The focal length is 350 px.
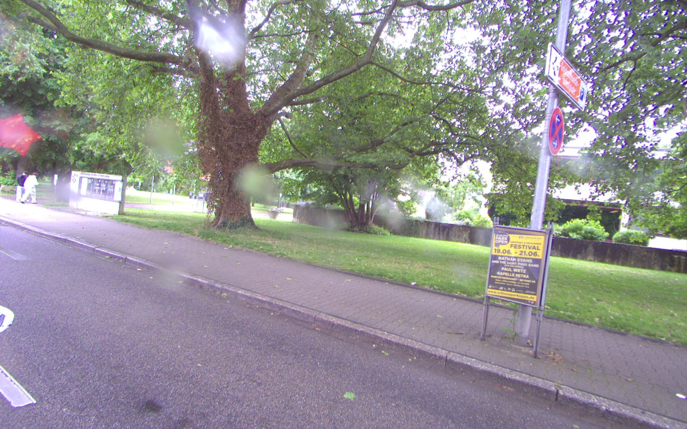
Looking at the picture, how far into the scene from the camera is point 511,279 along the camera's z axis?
4.53 m

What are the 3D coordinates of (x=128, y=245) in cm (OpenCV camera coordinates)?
(-572, 54, 934)

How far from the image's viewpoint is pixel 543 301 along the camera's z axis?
425cm

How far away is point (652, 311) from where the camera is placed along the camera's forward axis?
7.16 m

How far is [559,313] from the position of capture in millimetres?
6433

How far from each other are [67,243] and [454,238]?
22.0m

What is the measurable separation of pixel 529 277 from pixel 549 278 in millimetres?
255

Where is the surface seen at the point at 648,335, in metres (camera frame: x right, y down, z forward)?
(4.87, 1.73, 5.67)

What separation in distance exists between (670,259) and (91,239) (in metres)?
28.1

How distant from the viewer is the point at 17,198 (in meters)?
19.7

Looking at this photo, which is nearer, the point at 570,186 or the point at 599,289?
the point at 599,289

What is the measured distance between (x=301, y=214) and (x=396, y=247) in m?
15.7

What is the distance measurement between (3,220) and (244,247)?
30.3 feet

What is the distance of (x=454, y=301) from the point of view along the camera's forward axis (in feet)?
22.3

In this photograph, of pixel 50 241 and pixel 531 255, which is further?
pixel 50 241

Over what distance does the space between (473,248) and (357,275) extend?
1373 centimetres

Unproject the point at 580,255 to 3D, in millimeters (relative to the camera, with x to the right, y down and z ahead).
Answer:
(14833, 1926, 22202)

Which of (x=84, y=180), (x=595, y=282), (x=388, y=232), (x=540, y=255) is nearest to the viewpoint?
(x=540, y=255)

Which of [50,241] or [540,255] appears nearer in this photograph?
[540,255]

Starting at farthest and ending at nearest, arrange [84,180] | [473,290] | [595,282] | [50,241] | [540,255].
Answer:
[84,180], [595,282], [50,241], [473,290], [540,255]

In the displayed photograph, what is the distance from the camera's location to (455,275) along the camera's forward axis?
903cm

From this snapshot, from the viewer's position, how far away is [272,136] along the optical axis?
19.7 metres

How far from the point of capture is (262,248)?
34.1ft
